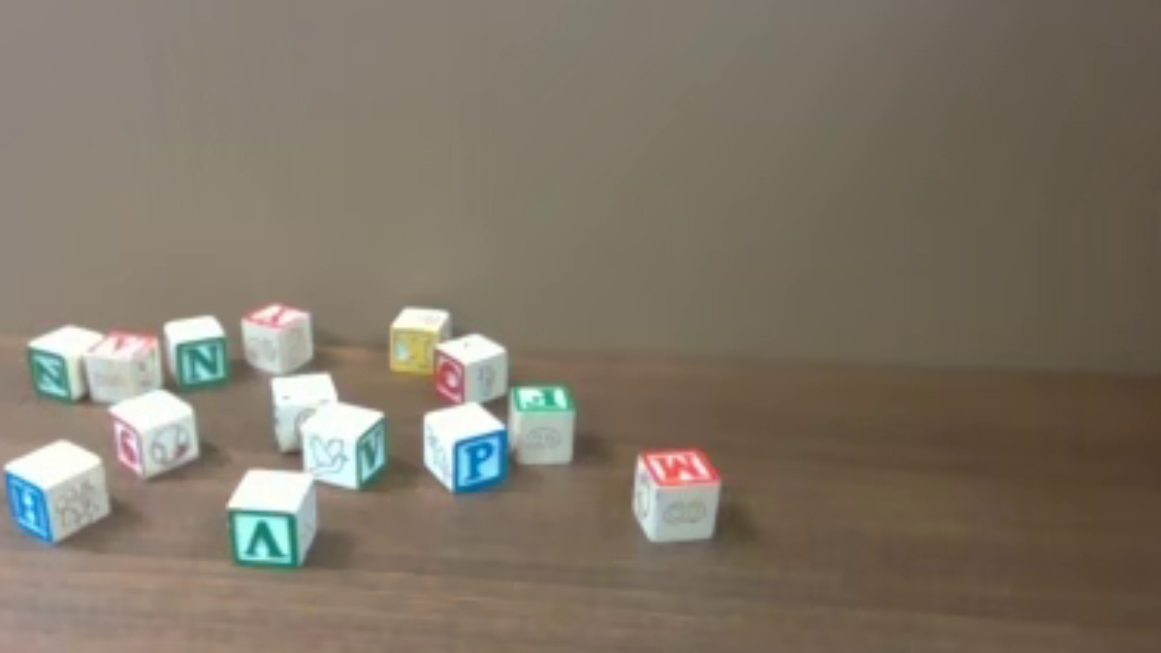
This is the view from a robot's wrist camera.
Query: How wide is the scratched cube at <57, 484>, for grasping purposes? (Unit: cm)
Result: 4.1 centimeters
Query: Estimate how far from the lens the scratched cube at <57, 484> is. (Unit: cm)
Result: 42.9 centimeters
